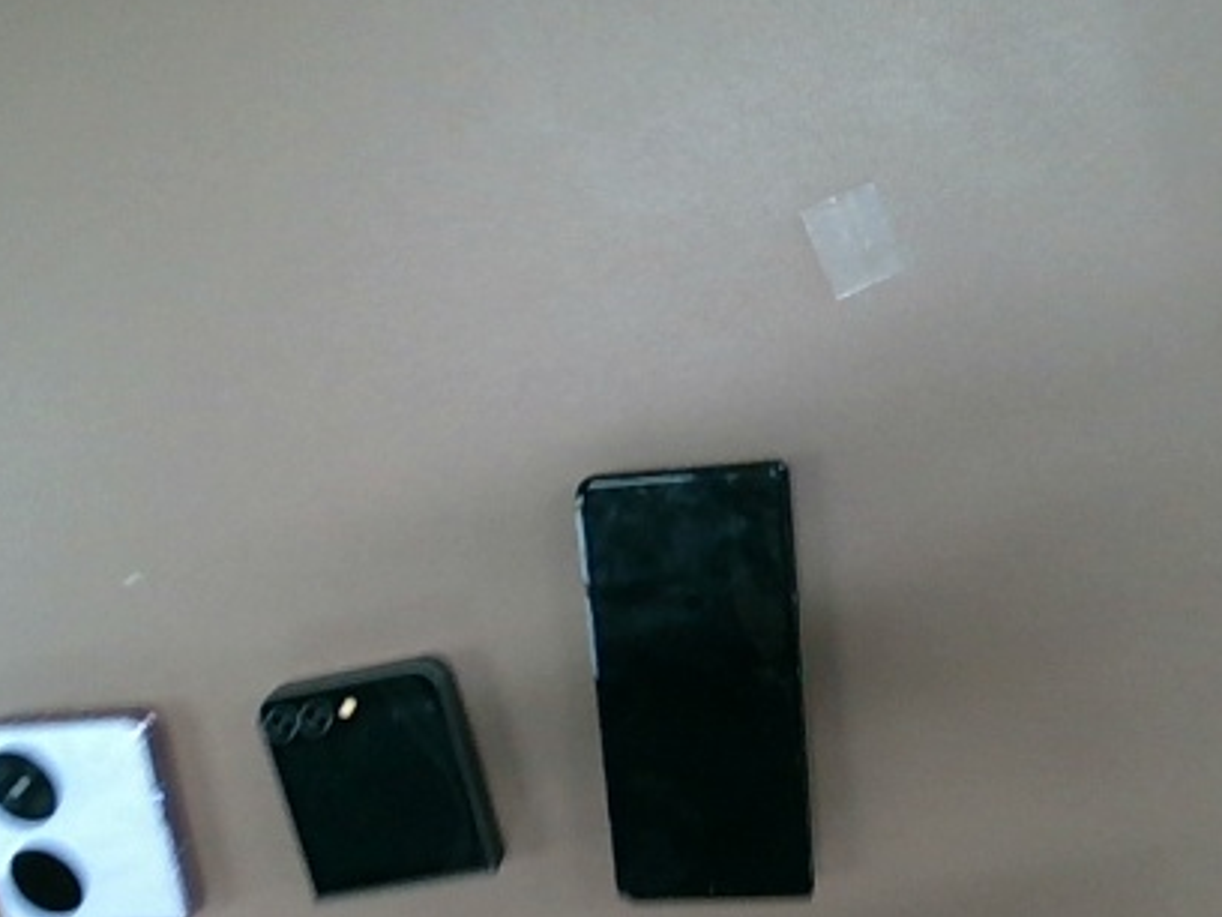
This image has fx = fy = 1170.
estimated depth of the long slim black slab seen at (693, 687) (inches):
15.6
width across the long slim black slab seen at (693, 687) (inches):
2.7
